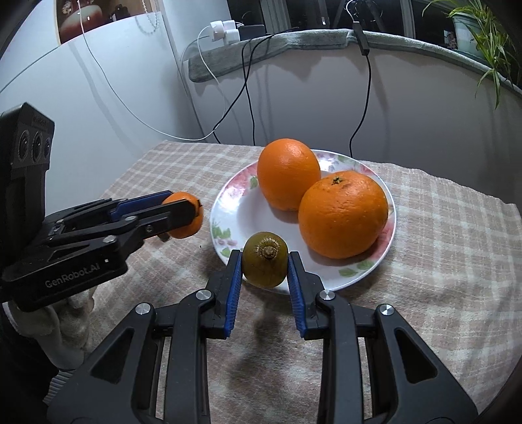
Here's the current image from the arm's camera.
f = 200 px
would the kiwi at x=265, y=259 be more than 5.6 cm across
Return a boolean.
false
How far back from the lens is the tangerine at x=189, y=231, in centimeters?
approx. 14.5 cm
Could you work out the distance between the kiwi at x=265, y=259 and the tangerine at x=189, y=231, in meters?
approx. 0.069 m
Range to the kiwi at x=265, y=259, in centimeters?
approx. 10.8 cm
